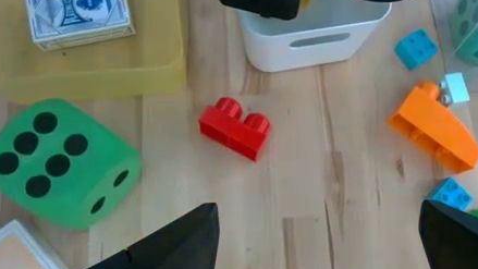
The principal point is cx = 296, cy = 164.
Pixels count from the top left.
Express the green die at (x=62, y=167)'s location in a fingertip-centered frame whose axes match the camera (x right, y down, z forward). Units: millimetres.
-178, -14, 146
